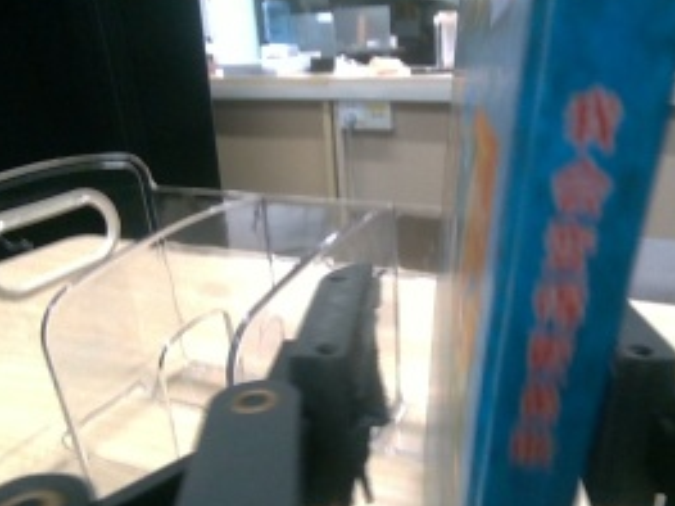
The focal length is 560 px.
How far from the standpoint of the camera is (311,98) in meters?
1.72

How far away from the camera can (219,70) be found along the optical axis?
1913 mm

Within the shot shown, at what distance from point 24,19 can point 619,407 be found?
1.66 m

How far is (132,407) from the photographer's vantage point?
0.912 ft

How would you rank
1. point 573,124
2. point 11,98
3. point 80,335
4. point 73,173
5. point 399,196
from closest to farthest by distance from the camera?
point 573,124 < point 80,335 < point 73,173 < point 11,98 < point 399,196

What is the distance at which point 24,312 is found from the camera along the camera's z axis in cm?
28.2

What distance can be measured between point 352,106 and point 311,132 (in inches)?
6.99

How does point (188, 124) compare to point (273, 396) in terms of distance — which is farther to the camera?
point (188, 124)

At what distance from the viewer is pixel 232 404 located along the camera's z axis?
0.228 feet

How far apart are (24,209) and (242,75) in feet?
5.41

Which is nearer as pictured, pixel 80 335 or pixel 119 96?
pixel 80 335

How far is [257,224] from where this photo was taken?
29.7 centimetres

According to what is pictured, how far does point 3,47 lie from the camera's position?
139.7 cm

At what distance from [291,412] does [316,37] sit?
230.2 centimetres

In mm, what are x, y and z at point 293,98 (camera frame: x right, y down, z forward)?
(-127, -471, 1753)

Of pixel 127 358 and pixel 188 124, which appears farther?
pixel 188 124

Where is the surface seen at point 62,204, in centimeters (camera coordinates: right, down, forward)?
(-13.3, -2.4, 29.2)

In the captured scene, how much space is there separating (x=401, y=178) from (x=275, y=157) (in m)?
0.45

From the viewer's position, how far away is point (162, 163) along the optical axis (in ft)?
5.18

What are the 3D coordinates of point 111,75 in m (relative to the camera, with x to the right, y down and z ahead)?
(-0.544, -0.432, 1.452)

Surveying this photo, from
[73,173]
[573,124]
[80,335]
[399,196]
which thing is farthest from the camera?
[399,196]

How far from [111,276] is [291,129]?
160.4cm

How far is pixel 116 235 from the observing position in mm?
323
